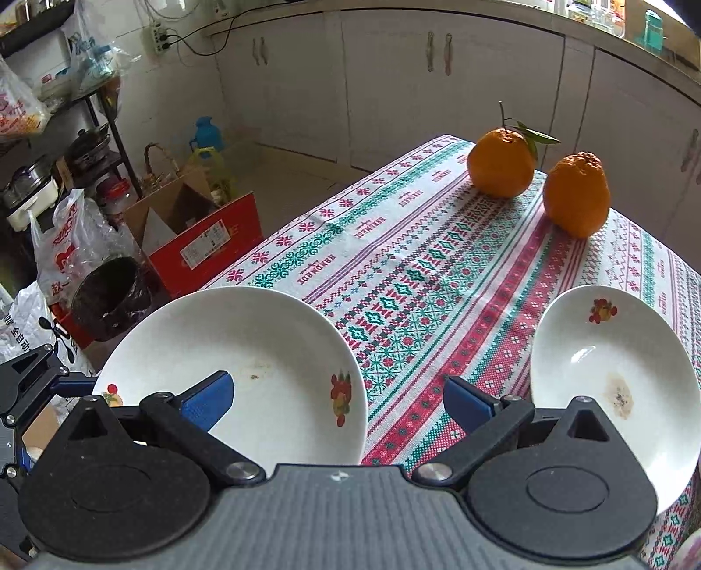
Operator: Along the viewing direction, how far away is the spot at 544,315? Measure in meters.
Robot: Approximately 0.188 m.
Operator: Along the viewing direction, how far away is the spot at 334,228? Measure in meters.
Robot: Approximately 0.306 m.
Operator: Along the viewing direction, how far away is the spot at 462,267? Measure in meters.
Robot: Approximately 0.266 m.
